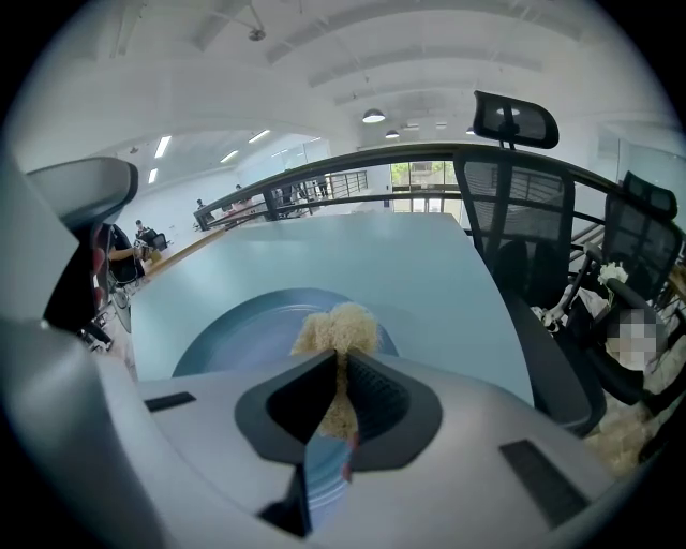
### Find the distance between the sponge at (x=337, y=328) and the camera.
About 0.111 m.

### From the camera's point of view, is the surface at (x=475, y=307) or the surface at (x=441, y=285) farther away?
The surface at (x=441, y=285).

### Camera-to-plate at (x=241, y=328) range?
About 0.206 m.

### Hey, which is nearer the camera, the surface at (x=271, y=279) or the surface at (x=323, y=360)?
The surface at (x=323, y=360).

### Tell me how far into the scene the surface at (x=297, y=251) sits, measured from the camera.
About 0.437 m.

### whats closer to the camera the surface at (x=475, y=187) or the surface at (x=461, y=269)
The surface at (x=461, y=269).

### Could you work out the distance between the plate at (x=241, y=328) and the sponge at (x=337, y=328)?
About 0.180 m.

